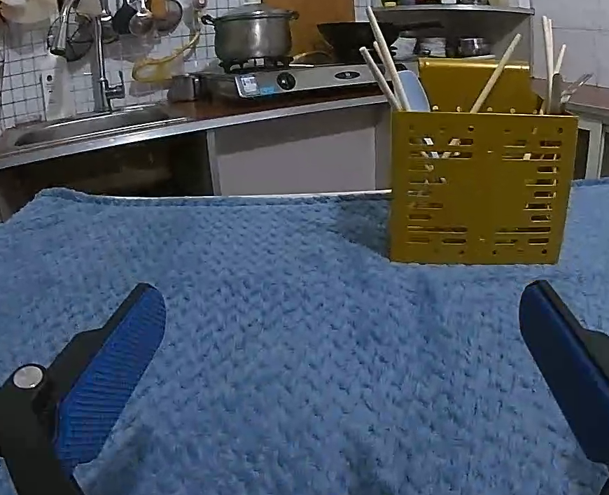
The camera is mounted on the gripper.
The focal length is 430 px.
Please report the distance between the lens and the spot at pixel <215, 447>.
(A) 41 cm (B) 20 cm

B

How much distance separates the camera from the spot at pixel <549, 1>?
(A) 306 cm (B) 141 cm (C) 65 cm

B

How far is it from the spot at pixel <27, 166> over to the spot at pixel <475, 209>?
(A) 66 cm (B) 100 cm

B

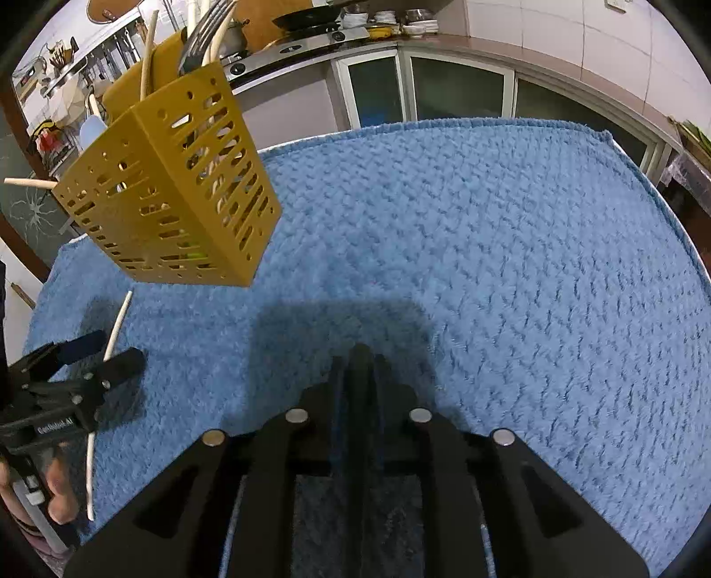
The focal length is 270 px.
Please report the distance between the lens and the spot at pixel <513, 190>.
(A) 17 cm (B) 148 cm (C) 36 cm (D) 73 cm

A

How much distance separates the camera from the spot at pixel <404, 246>?
(A) 16 cm (B) 33 cm

A

How far is it from the spot at pixel <260, 316> over to the spot at pixel <365, 119>?
(A) 235 cm (B) 117 cm

B

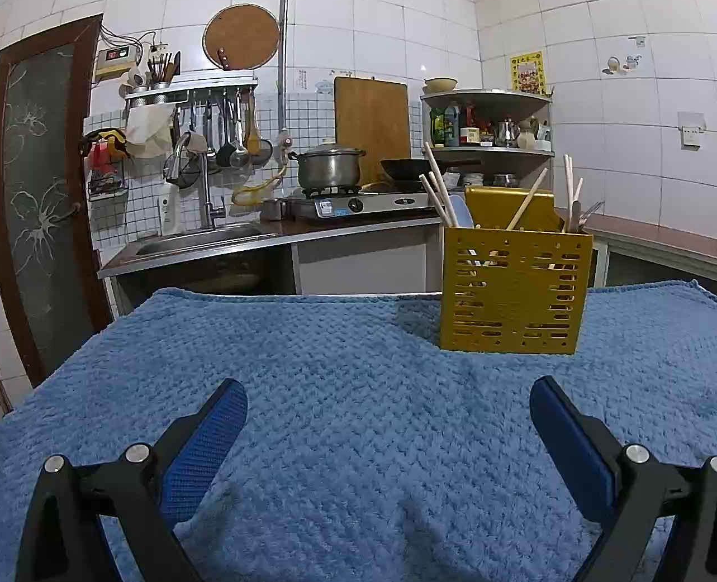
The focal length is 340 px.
Please report the distance between the lens and the spot at pixel <220, 522>.
(A) 16 cm (B) 10 cm

A

How much distance separates the camera from the spot at pixel <162, 270>?
(A) 94 cm (B) 48 cm (C) 25 cm

A

How far is it from the spot at pixel <368, 281> over to the spot at pixel <319, 284>?
(A) 19 cm (B) 84 cm (C) 40 cm

A

